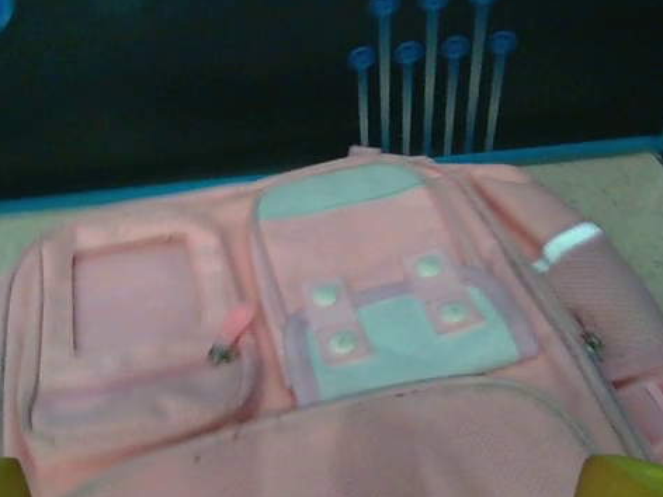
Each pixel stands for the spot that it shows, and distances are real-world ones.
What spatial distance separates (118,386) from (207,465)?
0.068m

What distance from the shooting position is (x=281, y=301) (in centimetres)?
29.6

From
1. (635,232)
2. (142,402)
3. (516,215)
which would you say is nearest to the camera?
(142,402)

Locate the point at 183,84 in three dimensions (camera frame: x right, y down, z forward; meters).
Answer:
(-0.123, -0.135, 0.455)

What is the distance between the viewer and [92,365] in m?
0.269

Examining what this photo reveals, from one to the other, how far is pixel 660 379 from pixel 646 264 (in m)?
0.127

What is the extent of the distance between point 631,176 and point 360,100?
0.223m

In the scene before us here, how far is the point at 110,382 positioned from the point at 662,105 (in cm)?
48.8

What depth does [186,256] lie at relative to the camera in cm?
33.0

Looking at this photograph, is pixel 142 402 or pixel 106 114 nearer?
pixel 142 402

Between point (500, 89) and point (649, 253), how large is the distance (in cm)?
17.9

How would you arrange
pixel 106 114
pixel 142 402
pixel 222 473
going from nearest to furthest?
1. pixel 222 473
2. pixel 142 402
3. pixel 106 114

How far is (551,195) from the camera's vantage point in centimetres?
35.1

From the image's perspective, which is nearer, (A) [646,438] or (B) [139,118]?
(A) [646,438]

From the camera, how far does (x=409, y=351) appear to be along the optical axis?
0.270 m

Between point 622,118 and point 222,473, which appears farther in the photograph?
point 622,118

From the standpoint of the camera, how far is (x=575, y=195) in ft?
1.430

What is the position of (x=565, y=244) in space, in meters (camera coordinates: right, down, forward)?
(0.133, -0.002, 0.323)

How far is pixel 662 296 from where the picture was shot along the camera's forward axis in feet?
1.148

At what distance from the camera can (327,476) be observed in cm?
21.7

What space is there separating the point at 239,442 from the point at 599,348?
0.183 meters

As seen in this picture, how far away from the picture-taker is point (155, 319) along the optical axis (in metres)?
0.296

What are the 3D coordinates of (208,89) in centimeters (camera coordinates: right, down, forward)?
(-10.2, -13.2, 45.9)
